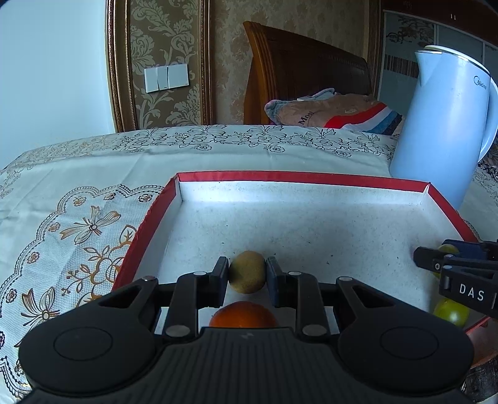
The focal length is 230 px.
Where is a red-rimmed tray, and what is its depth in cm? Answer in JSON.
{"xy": [299, 178], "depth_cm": 23.9}
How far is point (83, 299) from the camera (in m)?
0.14
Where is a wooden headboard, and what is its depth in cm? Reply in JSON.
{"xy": [305, 71], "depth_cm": 114.9}
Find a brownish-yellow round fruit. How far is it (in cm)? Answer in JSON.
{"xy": [247, 272], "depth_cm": 14.0}
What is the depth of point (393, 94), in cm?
262.6
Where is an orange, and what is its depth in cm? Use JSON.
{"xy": [243, 314], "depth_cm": 11.1}
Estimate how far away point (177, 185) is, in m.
0.23
